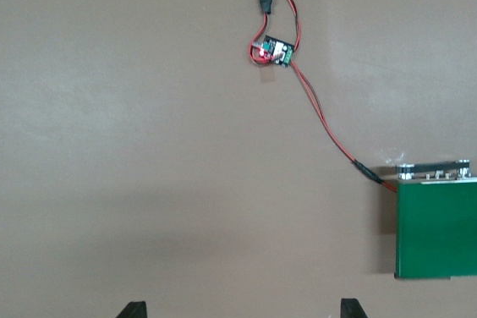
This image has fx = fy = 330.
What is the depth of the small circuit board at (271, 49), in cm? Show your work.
Actual span: about 5.0 cm
Edges: (261, 45), (291, 57)
Span in the image = sqrt((291 - 261)^2 + (57 - 45)^2) = 32 px
Depth = focal length * actual span / span in the image = 330 * 5.0 / 32 = 51.6 cm
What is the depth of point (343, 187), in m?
0.552
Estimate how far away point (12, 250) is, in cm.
58.2
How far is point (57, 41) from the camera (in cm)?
52.7
